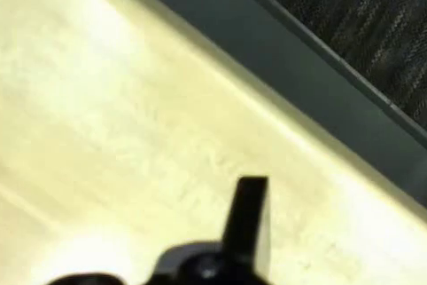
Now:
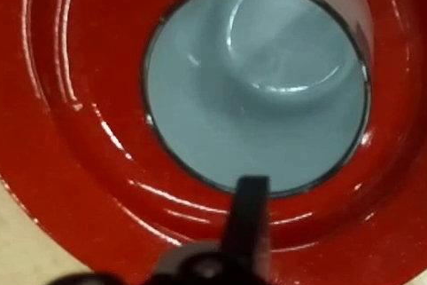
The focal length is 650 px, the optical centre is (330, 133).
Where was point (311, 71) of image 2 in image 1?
out of view
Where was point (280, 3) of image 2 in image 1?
out of view
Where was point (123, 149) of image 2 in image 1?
out of view
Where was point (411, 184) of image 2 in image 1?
out of view
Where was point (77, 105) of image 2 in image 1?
out of view
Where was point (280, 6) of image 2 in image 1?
out of view
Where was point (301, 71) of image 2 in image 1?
out of view
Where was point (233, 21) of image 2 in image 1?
out of view
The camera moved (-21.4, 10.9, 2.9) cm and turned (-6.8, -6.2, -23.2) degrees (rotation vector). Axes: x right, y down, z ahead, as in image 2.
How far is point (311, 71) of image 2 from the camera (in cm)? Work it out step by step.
Match in image 1: out of view, so can't triangulate
Estimated depth ≈ 29.5 cm
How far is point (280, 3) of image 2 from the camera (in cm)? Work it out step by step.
Match in image 1: out of view, so can't triangulate
Estimated depth ≈ 28.5 cm
